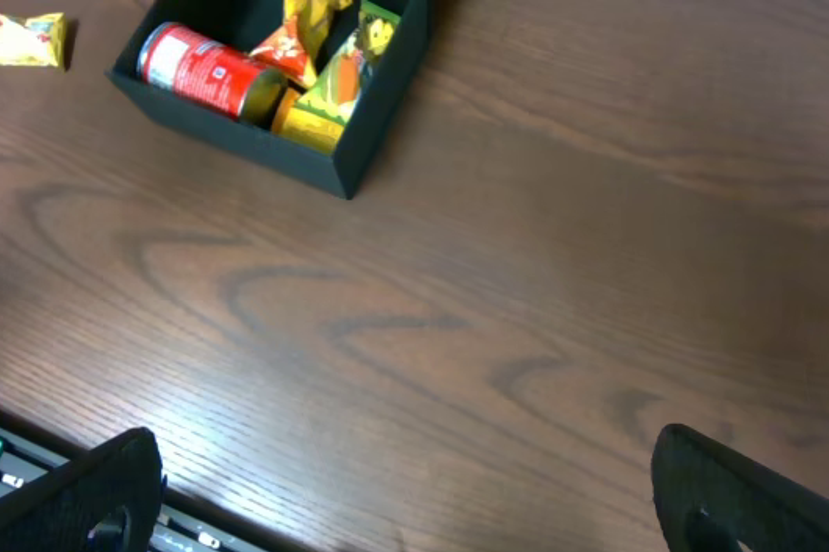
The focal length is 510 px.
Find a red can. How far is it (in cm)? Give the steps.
Position in the image: (190, 64)
Opposite edges: (144, 44), (275, 105)
Size in pixels = √((275 − 144)² + (105 − 44)²) = 145 px
Actual size ≈ 11.1 cm
Distance from the camera = focal length × actual size ÷ size in pixels = 510 × 11.1 ÷ 145 = 39.0 cm
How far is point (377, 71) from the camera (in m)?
0.380
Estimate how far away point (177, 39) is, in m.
0.402
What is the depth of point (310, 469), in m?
0.390
